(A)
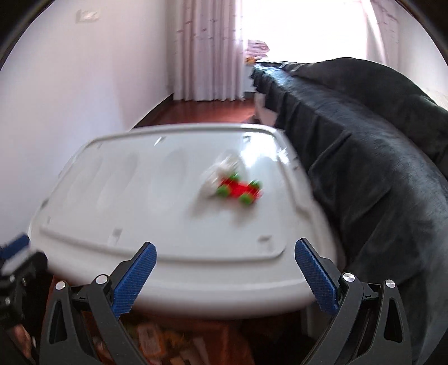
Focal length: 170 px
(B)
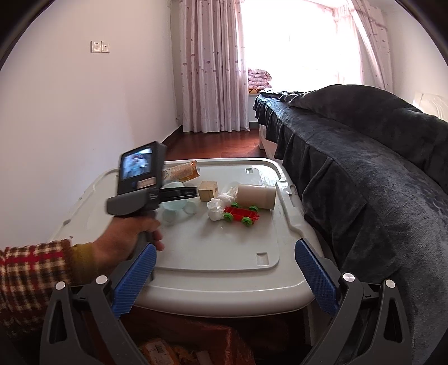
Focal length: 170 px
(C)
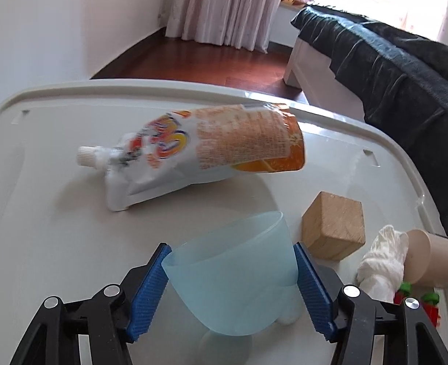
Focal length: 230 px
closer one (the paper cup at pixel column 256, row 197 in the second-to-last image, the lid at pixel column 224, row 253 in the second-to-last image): the lid
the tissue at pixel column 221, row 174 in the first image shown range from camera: 11.3 inches
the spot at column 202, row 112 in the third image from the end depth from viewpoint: 59.9 inches
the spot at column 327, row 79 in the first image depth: 13.9 inches
